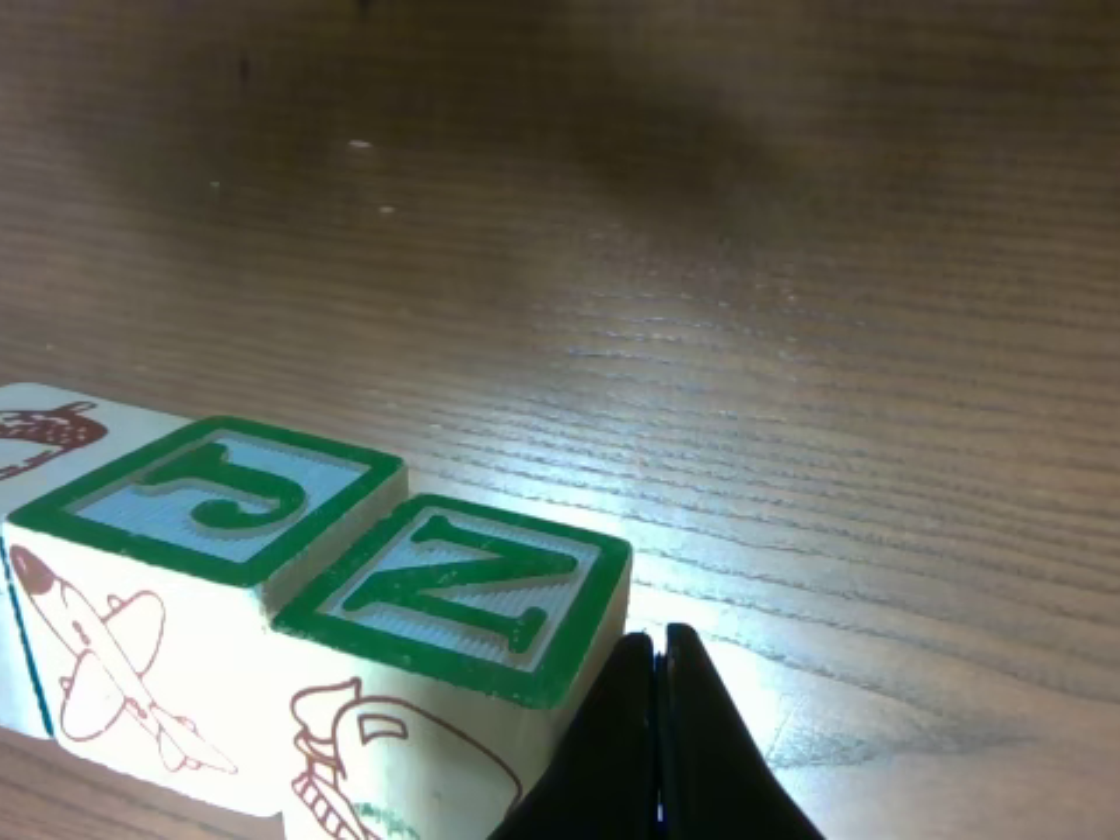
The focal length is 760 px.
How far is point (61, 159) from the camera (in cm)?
20.7
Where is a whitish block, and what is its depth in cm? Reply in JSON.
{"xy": [164, 549], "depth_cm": 8.7}
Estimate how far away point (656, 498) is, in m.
0.195
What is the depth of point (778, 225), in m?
0.180
